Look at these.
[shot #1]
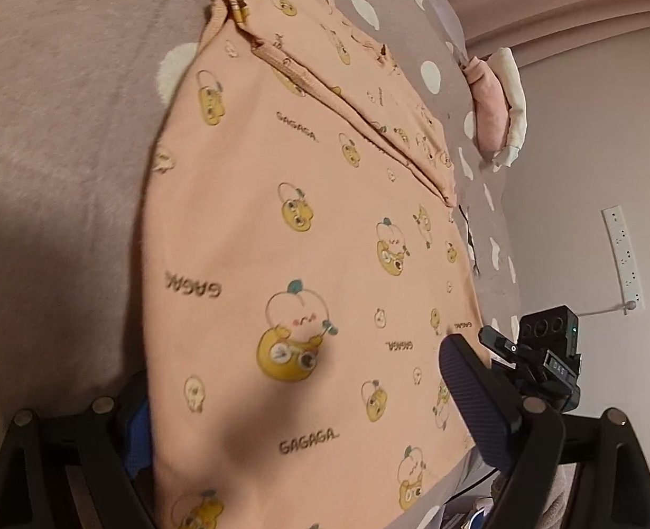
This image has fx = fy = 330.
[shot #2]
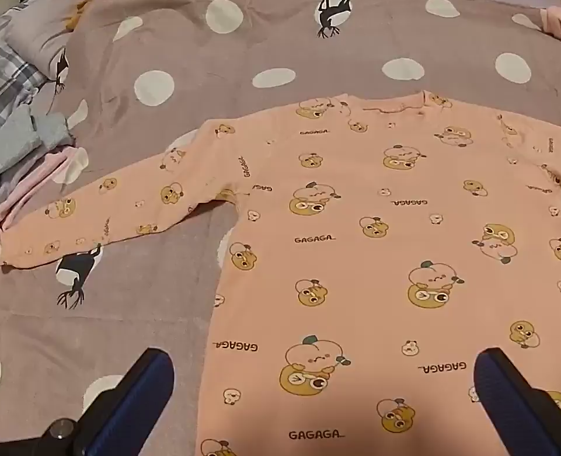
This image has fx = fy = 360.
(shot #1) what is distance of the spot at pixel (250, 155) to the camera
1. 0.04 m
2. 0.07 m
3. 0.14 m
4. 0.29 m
3. 0.14 m
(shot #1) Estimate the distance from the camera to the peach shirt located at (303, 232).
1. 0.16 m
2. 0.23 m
1. 0.16 m
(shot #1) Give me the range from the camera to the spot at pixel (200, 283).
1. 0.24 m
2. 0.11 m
2. 0.11 m
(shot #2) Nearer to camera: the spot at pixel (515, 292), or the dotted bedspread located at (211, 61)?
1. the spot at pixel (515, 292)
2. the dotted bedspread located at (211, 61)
1. the spot at pixel (515, 292)
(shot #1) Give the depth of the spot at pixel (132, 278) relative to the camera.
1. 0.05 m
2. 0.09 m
2. 0.09 m
